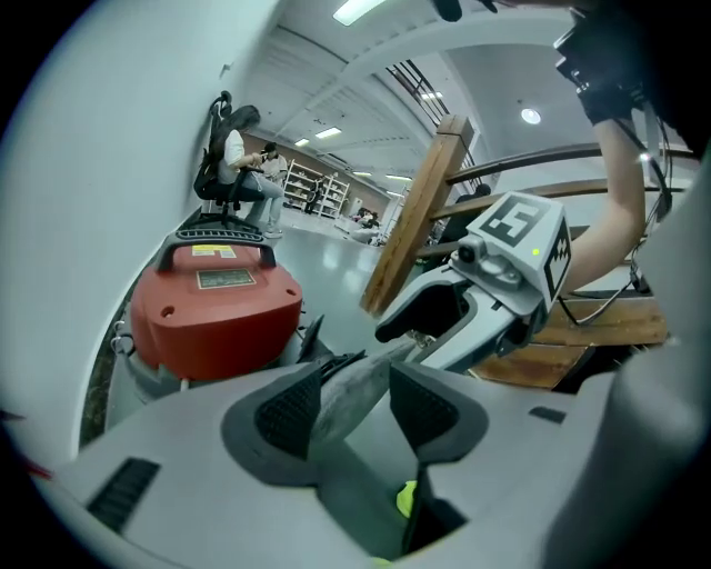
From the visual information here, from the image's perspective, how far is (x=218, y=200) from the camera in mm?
1078

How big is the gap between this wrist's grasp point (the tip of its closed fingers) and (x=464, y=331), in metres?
0.078

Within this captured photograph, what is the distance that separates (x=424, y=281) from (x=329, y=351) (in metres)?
0.136

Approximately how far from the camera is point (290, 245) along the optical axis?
1702 mm

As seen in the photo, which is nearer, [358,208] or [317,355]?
[317,355]

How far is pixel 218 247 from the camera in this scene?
0.218m

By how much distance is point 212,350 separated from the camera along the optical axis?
0.107 meters

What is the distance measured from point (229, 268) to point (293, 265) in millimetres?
1182

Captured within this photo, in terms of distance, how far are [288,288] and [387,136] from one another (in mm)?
4554

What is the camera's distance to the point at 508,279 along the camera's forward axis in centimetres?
10.6

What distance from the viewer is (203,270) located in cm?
15.3

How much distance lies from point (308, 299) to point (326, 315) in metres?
0.156

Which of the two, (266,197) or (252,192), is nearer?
(252,192)

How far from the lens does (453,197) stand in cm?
418.6

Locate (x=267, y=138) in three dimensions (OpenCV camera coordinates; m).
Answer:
(-2.773, -4.623, 3.949)

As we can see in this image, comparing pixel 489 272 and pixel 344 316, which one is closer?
pixel 489 272

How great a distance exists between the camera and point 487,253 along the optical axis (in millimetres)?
132

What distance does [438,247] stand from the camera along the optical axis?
2.600 ft

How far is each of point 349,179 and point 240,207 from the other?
4.996m

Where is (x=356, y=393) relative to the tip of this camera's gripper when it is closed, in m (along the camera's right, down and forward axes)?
(-0.007, 0.057, 0.041)

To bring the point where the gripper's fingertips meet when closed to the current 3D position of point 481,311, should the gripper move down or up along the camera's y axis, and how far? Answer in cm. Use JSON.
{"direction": "up", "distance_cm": 3.1}

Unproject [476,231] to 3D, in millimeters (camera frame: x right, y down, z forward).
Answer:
(120, -52, 142)

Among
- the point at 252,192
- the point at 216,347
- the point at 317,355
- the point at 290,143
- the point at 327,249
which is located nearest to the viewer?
the point at 216,347

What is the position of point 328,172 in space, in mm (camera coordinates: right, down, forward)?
(-948, -3980, 5315)

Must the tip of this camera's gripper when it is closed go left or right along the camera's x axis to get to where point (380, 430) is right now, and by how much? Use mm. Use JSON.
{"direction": "right", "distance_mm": 74}

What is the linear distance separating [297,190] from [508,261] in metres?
6.333

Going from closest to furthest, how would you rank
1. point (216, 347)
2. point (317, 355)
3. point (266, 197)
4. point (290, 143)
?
point (216, 347) < point (317, 355) < point (266, 197) < point (290, 143)
